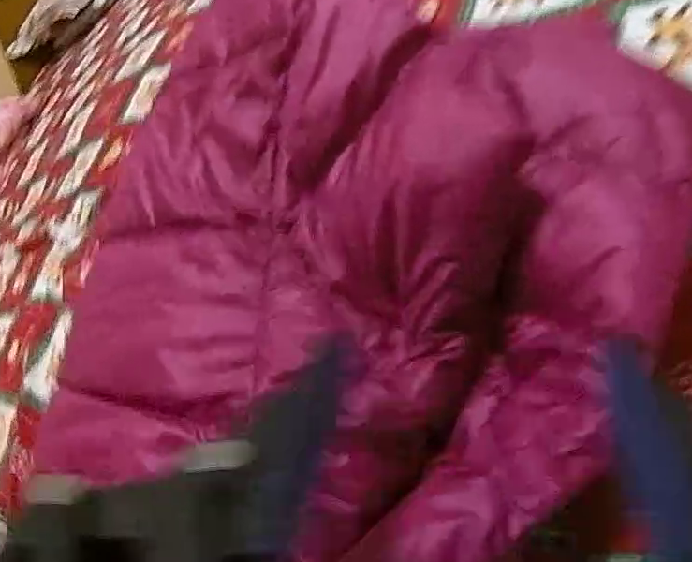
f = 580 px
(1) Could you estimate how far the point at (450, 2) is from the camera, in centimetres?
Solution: 33.2 cm
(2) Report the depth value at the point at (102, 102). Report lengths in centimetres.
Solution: 70.7 cm
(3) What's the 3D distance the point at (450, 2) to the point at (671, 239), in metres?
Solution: 0.264 m
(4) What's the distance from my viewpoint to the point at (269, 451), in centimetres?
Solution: 8.2 cm
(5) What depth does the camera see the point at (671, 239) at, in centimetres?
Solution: 12.9 cm
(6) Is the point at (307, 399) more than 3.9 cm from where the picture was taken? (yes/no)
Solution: yes
